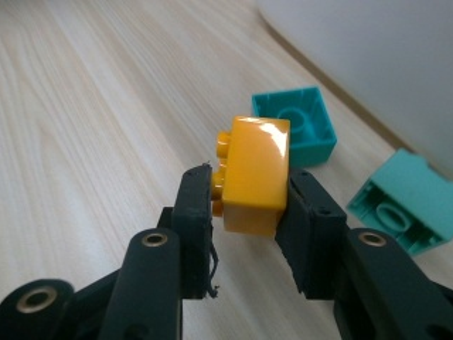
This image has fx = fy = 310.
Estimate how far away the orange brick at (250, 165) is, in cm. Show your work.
True size ~ 3.6 cm
Edge pixels: (246, 233), (254, 118)
Size in pixels = sqrt((254 - 246)**2 + (233 - 118)**2) = 115 px
Distance = focal length * true size / size in pixels = 310 * 3.6 / 115 = 9.7 cm
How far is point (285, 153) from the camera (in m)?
0.093
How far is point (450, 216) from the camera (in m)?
0.103
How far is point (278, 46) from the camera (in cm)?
19.1
